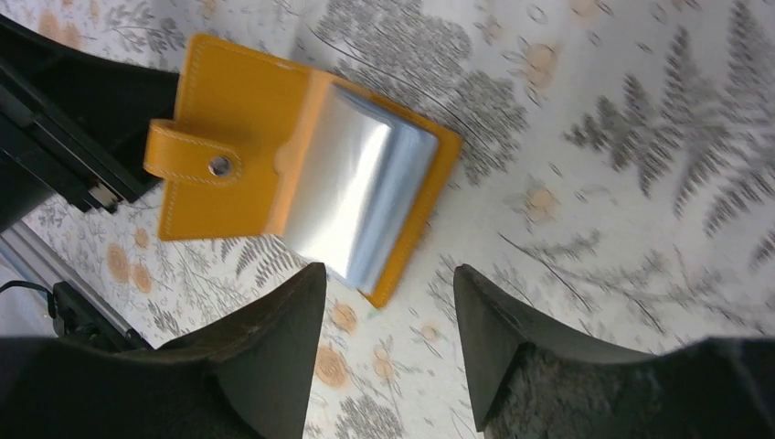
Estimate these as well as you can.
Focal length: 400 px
- To tow the metal snap closer to the centre of the photo, which side of it should the rope be tied to, right or left?
- right
- Would a small rightward shift of the gripper, as seen by the wrist camera, take it away from or toward the metal snap?
- away from
